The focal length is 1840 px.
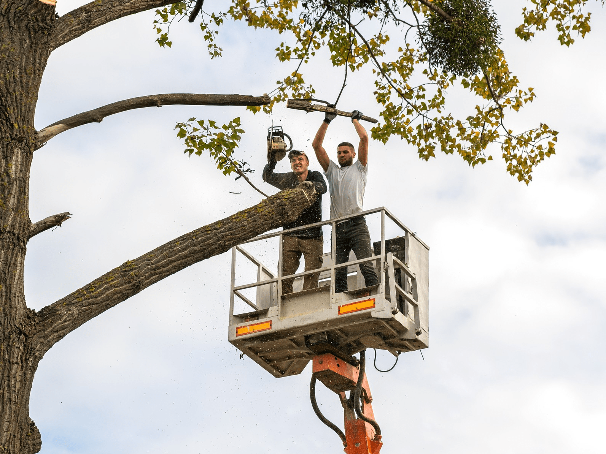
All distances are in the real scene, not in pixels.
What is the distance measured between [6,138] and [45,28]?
45.7 inches

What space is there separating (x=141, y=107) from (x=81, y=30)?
2.34 feet

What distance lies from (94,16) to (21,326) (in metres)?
3.00

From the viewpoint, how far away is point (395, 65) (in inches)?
876

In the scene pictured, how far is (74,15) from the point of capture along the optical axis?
13.1 meters

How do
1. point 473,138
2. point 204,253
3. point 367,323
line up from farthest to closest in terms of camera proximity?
point 473,138
point 367,323
point 204,253

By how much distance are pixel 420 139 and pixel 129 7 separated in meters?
8.97

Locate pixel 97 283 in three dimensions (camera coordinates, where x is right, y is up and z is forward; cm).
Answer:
(-131, -36, 1175)

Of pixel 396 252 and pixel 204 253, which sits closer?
pixel 204 253

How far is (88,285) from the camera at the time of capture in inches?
462

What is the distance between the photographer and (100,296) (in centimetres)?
1161

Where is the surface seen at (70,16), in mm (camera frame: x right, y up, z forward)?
(-1652, 1492, 13058)

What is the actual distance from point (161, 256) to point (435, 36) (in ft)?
22.9

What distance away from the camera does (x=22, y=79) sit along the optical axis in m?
12.3

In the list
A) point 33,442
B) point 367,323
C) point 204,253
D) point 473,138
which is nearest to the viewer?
point 33,442

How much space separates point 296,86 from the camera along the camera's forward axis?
23116 millimetres

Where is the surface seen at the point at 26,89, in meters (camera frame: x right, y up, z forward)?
(-1.85, 0.93, 12.33)

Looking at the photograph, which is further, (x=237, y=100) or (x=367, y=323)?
(x=367, y=323)

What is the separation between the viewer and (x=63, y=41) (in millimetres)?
13018

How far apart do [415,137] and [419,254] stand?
3.95 m

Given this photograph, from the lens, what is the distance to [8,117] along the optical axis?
39.3 feet

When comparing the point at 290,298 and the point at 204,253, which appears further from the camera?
the point at 290,298

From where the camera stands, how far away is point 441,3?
18.5 m
